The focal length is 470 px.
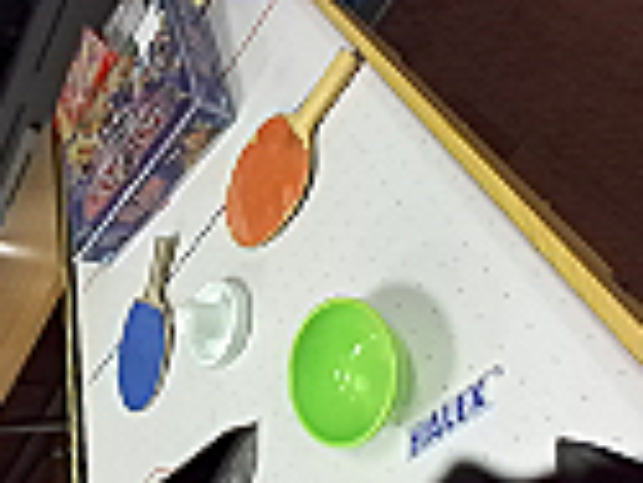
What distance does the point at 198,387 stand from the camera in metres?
0.564

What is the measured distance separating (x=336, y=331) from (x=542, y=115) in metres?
0.992

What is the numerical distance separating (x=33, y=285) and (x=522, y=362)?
53.18 inches

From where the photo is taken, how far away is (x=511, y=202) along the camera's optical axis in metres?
0.313

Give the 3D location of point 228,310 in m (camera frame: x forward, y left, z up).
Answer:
(0.541, 0.107, -0.081)

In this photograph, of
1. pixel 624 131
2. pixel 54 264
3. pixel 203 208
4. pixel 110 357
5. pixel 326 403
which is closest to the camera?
pixel 326 403

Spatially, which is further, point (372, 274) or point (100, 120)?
point (100, 120)

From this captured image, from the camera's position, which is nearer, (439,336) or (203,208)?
(439,336)

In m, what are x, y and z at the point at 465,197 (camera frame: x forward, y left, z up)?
(0.360, -0.113, 0.034)

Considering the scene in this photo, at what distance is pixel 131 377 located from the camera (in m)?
0.685

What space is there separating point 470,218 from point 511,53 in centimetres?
109.0

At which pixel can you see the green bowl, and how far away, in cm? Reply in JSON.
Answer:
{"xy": [347, 372], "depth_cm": 39.6}

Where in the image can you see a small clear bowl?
[218,321]

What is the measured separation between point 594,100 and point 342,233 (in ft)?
2.965

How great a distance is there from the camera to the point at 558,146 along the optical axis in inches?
42.75

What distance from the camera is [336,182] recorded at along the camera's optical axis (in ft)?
1.551

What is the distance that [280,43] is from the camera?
0.617 metres

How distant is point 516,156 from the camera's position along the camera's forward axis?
1.156 metres

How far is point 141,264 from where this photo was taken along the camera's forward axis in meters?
0.769
